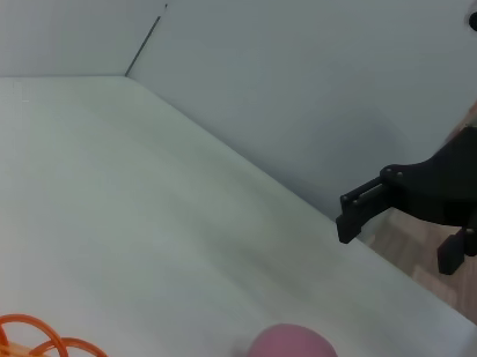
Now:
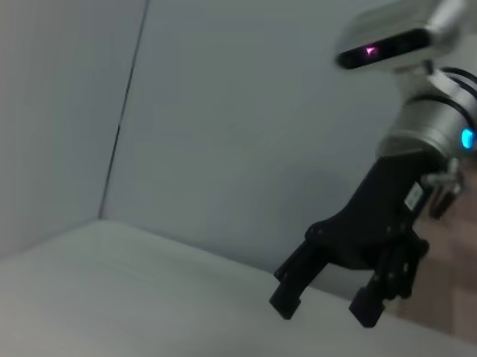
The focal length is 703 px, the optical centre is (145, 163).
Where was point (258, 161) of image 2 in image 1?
[293, 69]
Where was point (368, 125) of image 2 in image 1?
[412, 63]
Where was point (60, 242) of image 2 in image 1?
[81, 87]
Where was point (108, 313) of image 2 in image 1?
[112, 161]
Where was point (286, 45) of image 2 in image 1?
out of view
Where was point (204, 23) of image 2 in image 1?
out of view
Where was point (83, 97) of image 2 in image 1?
out of view
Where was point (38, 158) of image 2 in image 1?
out of view
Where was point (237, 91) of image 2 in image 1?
out of view
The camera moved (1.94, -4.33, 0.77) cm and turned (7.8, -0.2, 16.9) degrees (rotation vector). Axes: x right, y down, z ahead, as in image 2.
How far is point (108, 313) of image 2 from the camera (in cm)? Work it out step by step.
In image 1: (112, 161)
Lens distortion: small
With the camera's turn undone = (112, 161) rotated by (-7.8, 0.2, -16.9) degrees = (129, 265)
Shift in y = 265 − 313 = -48 px
Pixels from centre = 265 − 163 = 102 px
Depth = (focal length × move down − pixels from centre × move ahead) / shift = (703 × (-4.33) − 102 × 0.77) / (-48) = (-3043.99 − 78.54) / (-48) = -3122.53 / (-48) = 65.1 cm
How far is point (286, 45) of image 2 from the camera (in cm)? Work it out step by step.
In image 1: out of view, so can't triangulate
Depth ≈ 83.1 cm
